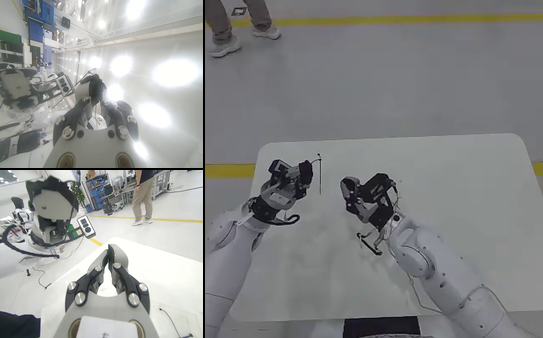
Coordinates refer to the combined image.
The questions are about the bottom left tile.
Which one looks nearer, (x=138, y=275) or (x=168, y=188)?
(x=138, y=275)

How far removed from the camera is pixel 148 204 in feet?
5.258

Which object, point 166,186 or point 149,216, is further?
point 166,186

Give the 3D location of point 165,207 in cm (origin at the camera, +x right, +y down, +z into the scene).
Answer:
(177.8, -125.9, 217.6)

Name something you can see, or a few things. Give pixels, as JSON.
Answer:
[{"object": "thin black cable", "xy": [171, 319]}]

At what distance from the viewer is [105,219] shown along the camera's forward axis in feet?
10.088

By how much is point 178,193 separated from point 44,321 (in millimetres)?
4374

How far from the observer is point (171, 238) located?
125.2 cm

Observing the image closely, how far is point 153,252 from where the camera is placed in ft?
1.190

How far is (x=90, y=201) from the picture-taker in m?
4.409

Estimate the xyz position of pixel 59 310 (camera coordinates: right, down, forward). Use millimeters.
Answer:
(-202, 260, 298)

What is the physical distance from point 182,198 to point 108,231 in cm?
257.0

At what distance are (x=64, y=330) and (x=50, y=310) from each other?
0.416 m

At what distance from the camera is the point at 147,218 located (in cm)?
180.0

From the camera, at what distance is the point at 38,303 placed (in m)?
1.112

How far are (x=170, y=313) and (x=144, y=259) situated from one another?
197 mm

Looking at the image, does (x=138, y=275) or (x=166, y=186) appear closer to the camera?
(x=138, y=275)

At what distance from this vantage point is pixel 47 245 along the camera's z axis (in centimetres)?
19.1
